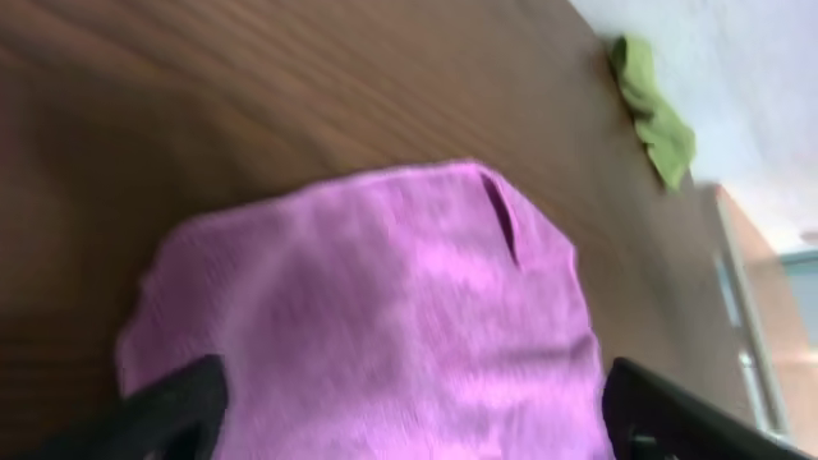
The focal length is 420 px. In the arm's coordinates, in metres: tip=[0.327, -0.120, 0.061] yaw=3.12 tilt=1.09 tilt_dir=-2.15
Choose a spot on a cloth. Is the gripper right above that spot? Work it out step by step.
Cloth: pixel (382, 307)
Spot straight below the gripper: (258, 383)
Offset right in the image ≈ 0.054 m
Offset up in the image ≈ 0.036 m
Image right, in the arm's axes = (cos(yaw), sin(yaw)) = (cos(3.12), sin(3.12)) = (-1.000, 0.022)
Image up, in the arm's axes = (-sin(yaw), cos(yaw)) = (-0.022, -1.000)
Move = offset right × image right + offset up × image up = 0.054 × (-1.000, 0.022) + 0.036 × (-0.022, -1.000) = (-0.055, -0.035) m
New position = tip + move = (0.327, -0.120) + (-0.055, -0.035) = (0.272, -0.155) m
Length of the move = √((-0.055)² + (-0.035)²) = 0.065 m
Lined up (within 0.02 m)? 0.065 ≥ 0.02, so no
